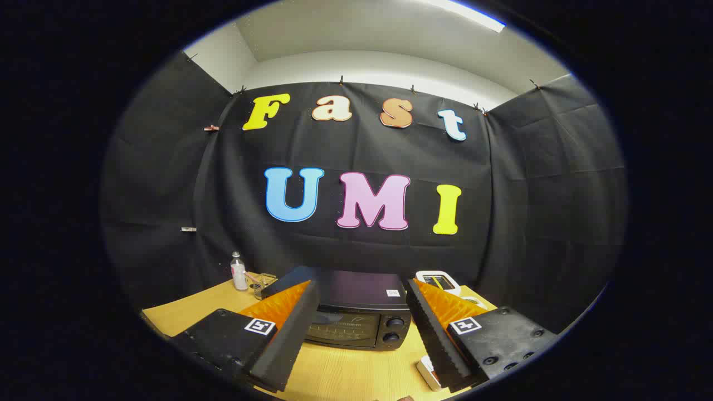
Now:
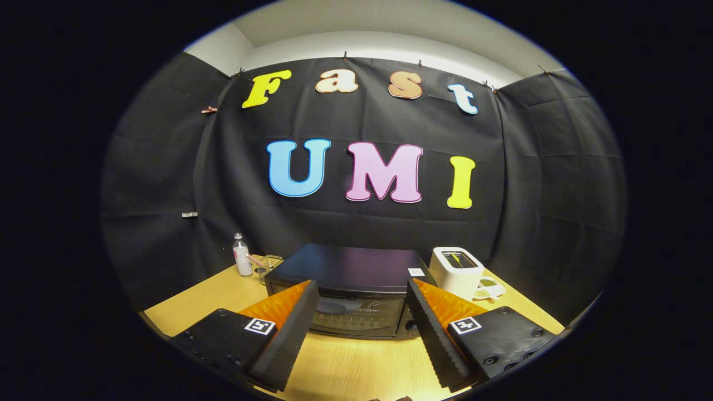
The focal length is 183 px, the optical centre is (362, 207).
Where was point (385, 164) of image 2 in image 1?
[374, 193]
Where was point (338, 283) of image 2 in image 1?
[324, 301]
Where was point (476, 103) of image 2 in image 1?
[465, 129]
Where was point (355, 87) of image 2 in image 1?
[349, 115]
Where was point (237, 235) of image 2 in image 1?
[235, 253]
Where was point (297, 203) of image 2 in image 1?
[291, 227]
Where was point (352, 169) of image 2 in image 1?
[344, 197]
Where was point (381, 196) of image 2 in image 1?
[370, 223]
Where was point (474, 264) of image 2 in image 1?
[453, 286]
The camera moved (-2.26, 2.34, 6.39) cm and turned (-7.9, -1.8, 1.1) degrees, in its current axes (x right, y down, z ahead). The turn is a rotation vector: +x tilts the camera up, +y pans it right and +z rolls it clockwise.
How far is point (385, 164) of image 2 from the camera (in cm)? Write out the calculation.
Match in image 1: (374, 193)
Lens distortion: too large to triangulate
Estimated depth ≈ 84.5 cm
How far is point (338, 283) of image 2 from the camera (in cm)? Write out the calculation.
Match in image 1: (324, 301)
Lens distortion: too large to triangulate
Estimated depth ≈ 29.5 cm
